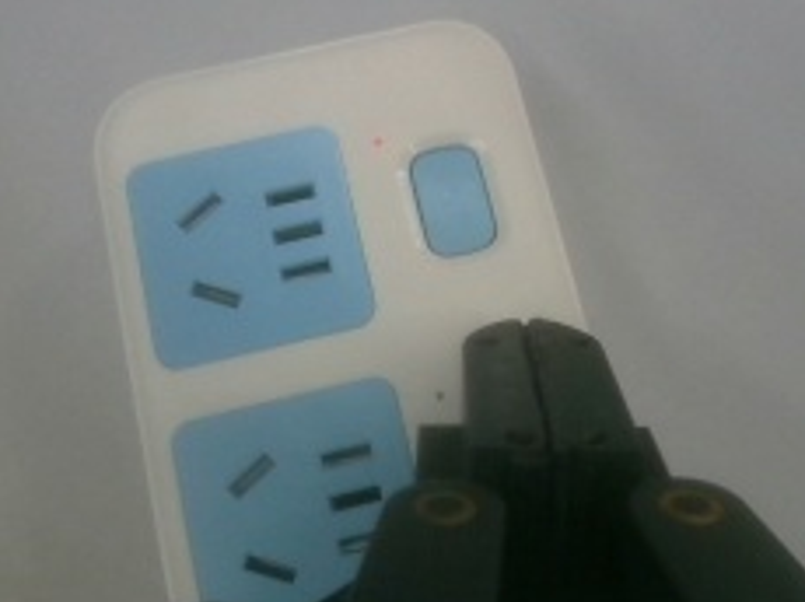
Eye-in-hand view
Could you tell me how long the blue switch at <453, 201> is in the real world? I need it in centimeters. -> 1.7 centimeters
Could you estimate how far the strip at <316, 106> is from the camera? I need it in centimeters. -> 12.4 centimeters
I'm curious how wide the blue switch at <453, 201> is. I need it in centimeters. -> 1.2 centimeters
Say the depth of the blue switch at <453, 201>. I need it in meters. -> 0.122 meters
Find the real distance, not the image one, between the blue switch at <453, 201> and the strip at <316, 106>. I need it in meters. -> 0.027 meters
